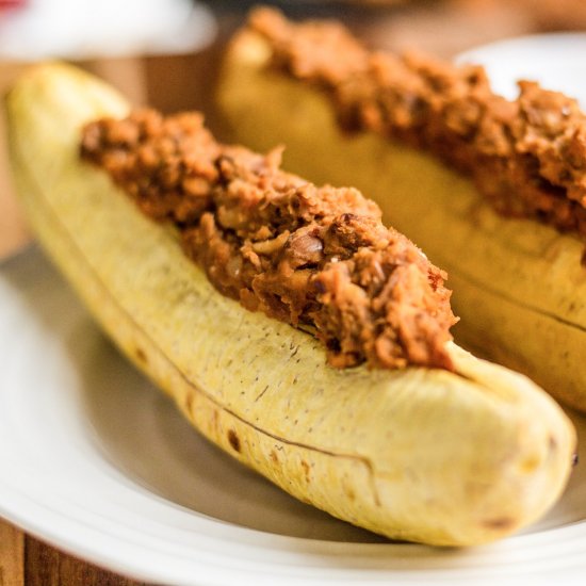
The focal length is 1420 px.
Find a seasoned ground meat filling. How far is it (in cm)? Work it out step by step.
Location: (282, 239)
Edges: (91, 124), (449, 357)
Apparent size = √((449 − 91)² + (357 − 124)²) = 427 px
Physical size ≈ 11.4 cm
Distance = focal length × physical size ÷ apparent size = 1420 × 11.4 ÷ 427 = 37.9 cm
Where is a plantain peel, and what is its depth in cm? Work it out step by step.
Location: (276, 367)
Edges: (12, 162), (523, 524)
Apparent size = √((523 − 12)² + (524 − 162)²) = 626 px
Physical size ≈ 16.2 cm
Distance = focal length × physical size ÷ apparent size = 1420 × 16.2 ÷ 626 = 36.7 cm
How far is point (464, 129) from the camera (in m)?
0.444
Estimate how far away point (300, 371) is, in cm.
36.5
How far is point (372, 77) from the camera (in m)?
0.500
